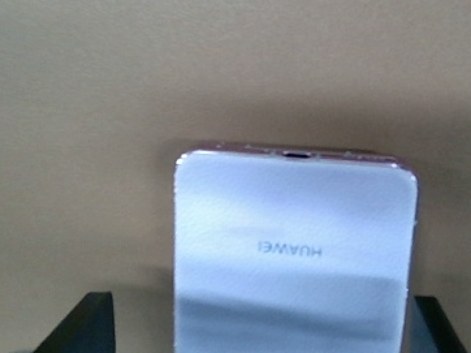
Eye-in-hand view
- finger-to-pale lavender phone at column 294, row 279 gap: 2.0 centimeters
